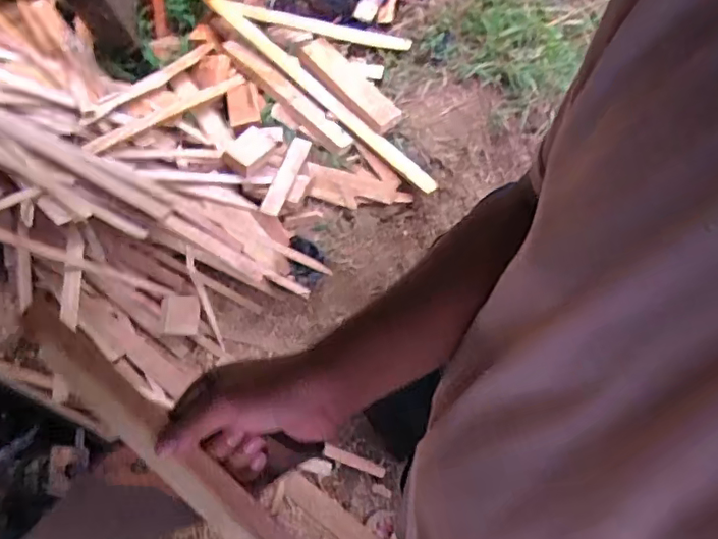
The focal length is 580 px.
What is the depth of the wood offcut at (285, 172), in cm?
161.8
